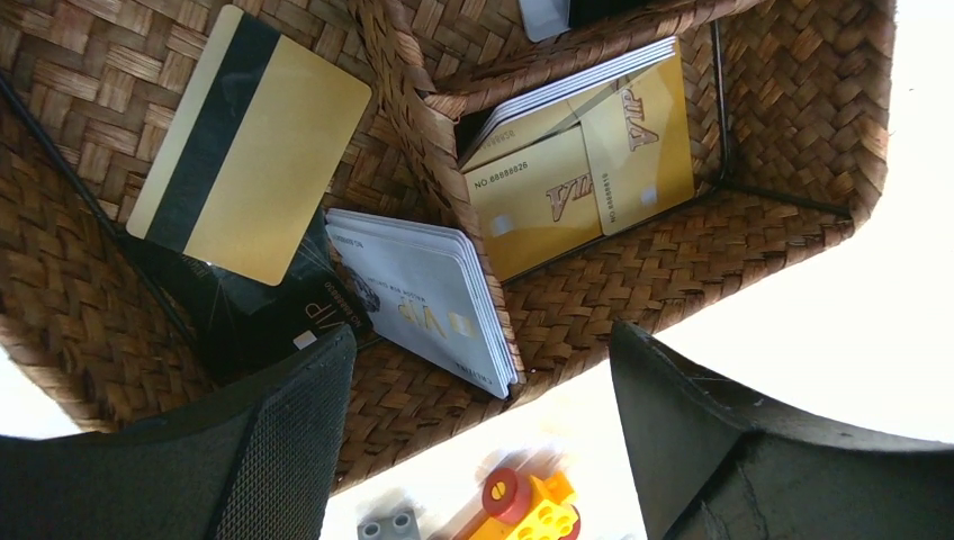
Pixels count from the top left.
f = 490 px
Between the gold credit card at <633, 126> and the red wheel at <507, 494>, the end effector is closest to the gold credit card.
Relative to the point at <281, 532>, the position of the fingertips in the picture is higher.
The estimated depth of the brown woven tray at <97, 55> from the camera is 0.15 metres.
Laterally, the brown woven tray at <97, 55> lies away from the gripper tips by 0.13 metres left.
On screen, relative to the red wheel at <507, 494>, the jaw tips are higher.
